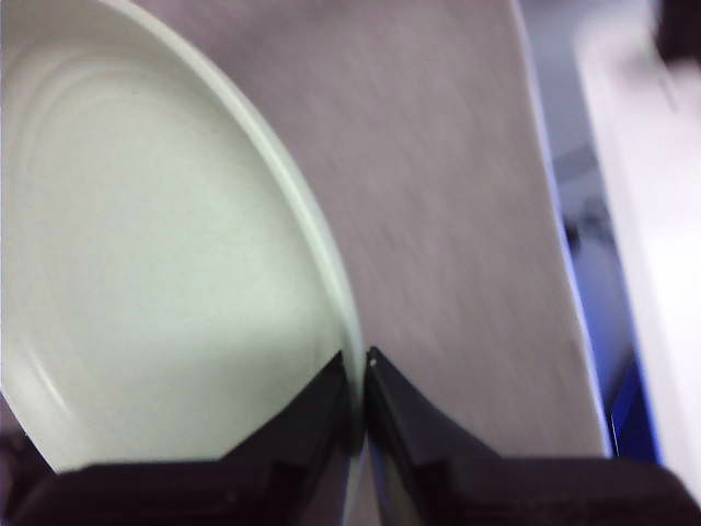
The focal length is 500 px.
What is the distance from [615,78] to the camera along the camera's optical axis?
383 millimetres

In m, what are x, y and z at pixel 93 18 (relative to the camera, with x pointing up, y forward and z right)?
(0.065, 0.131, -0.070)

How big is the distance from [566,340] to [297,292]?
9.71 inches

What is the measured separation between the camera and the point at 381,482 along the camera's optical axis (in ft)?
0.334

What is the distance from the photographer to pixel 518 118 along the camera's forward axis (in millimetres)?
402

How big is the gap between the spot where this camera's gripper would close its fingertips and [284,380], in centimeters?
2.8

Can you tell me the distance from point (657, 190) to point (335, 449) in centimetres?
33.3

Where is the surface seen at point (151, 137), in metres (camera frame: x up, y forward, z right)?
(0.037, 0.145, -0.060)

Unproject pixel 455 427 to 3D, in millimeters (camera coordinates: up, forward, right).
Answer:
(-29, 90, 17)

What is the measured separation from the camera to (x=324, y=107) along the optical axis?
0.493 metres

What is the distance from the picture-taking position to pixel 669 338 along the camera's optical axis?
309 mm

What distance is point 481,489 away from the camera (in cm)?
5.4

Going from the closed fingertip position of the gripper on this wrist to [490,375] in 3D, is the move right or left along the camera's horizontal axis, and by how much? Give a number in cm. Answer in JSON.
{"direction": "right", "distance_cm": 8.9}

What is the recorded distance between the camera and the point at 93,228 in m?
0.165

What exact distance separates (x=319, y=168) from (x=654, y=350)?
30.7 cm

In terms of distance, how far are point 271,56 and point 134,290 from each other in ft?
1.498

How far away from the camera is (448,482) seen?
0.184 ft

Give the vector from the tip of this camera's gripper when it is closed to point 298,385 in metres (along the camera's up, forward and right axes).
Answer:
(-0.009, 0.013, -0.018)

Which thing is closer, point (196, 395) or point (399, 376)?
point (399, 376)

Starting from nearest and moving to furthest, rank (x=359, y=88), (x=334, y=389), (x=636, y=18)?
(x=334, y=389) < (x=636, y=18) < (x=359, y=88)

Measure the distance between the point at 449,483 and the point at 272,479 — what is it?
20mm

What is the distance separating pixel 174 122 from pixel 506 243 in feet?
0.918

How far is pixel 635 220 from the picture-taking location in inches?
13.46

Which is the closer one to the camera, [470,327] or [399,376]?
[399,376]

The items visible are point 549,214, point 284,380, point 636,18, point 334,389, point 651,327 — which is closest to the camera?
point 334,389

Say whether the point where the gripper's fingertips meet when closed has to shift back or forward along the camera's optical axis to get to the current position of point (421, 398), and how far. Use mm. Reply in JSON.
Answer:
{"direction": "back", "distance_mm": 31}

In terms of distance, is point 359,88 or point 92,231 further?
point 359,88
